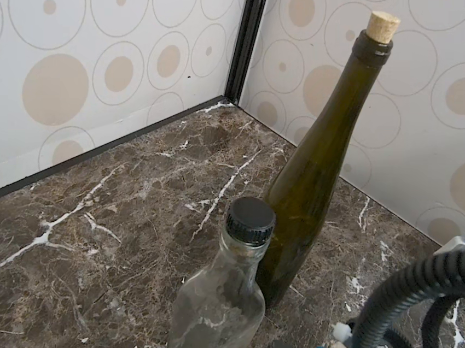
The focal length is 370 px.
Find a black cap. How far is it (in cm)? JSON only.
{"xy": [251, 216], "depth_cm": 21.0}
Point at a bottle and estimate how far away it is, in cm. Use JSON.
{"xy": [219, 307], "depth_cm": 25.0}
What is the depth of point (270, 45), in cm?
79.5
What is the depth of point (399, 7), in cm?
62.0
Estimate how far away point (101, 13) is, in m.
0.530
